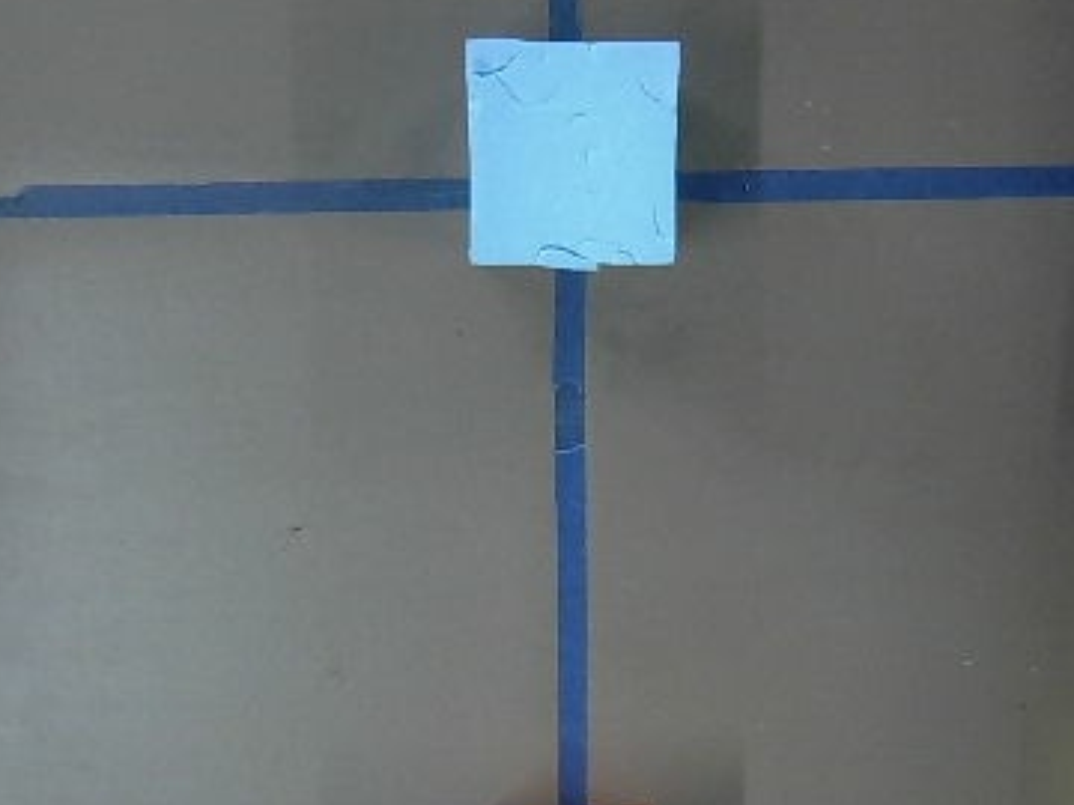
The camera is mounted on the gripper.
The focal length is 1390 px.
To grasp the block at pixel column 574, row 120, what opening width is needed? Use cm.
About 5.6 cm
If I'm looking through this camera, how far away is the block at pixel column 574, row 120? Use cm.
About 38.4 cm
